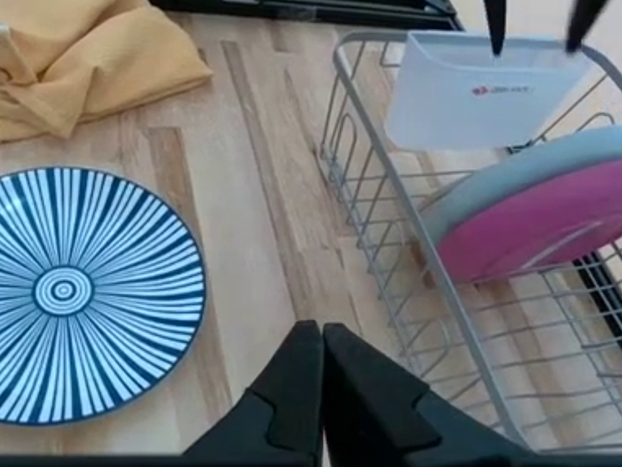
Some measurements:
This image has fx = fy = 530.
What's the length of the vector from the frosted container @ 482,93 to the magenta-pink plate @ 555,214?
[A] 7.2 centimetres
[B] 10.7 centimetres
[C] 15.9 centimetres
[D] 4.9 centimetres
[C] 15.9 centimetres
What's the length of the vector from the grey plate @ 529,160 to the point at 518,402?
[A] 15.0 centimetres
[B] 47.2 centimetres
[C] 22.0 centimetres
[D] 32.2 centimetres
[C] 22.0 centimetres
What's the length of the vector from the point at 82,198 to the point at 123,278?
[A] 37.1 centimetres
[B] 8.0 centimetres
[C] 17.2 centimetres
[B] 8.0 centimetres
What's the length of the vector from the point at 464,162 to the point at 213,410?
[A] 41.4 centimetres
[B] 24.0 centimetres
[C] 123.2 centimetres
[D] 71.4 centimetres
[A] 41.4 centimetres
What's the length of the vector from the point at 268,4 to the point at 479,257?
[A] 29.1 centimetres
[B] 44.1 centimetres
[B] 44.1 centimetres
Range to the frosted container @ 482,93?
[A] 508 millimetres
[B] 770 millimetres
[A] 508 millimetres
